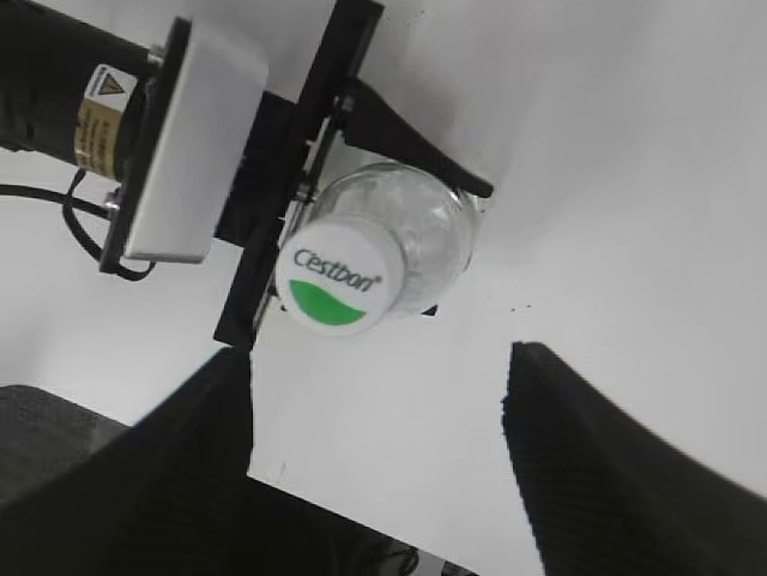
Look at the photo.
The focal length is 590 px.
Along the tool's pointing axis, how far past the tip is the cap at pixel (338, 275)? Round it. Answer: 4 centimeters
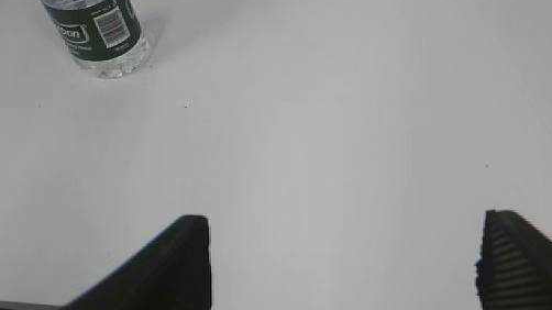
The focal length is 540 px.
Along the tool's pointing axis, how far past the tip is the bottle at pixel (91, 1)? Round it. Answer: 29 centimeters
